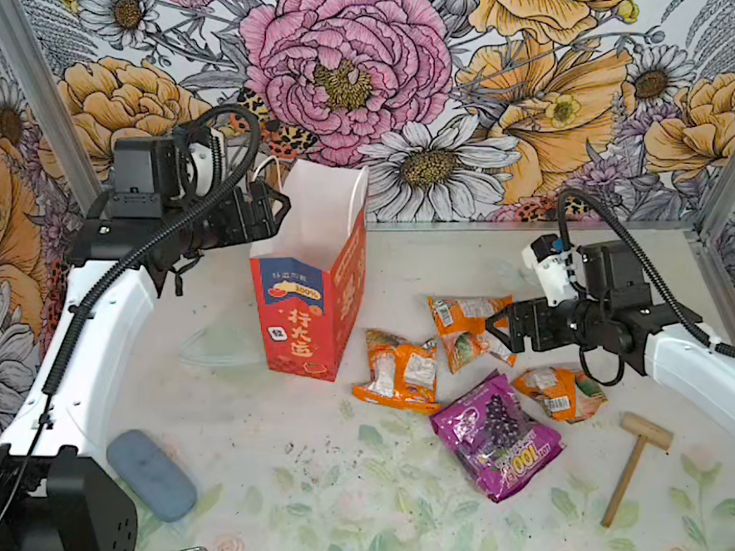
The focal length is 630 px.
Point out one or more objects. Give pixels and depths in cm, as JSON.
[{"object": "wooden mallet", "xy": [647, 431], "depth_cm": 94.2}, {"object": "blue grey oval sponge", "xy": [172, 495], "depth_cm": 87.9}]
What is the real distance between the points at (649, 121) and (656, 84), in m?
0.08
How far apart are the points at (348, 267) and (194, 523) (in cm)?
41.8
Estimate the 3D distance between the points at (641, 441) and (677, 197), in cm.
53.7
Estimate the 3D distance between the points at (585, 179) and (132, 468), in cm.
92.2
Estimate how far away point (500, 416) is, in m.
0.88
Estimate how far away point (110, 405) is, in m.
0.51
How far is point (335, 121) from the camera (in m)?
1.09
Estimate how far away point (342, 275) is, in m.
0.87
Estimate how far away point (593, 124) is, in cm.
110.3
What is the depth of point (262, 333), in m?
0.95
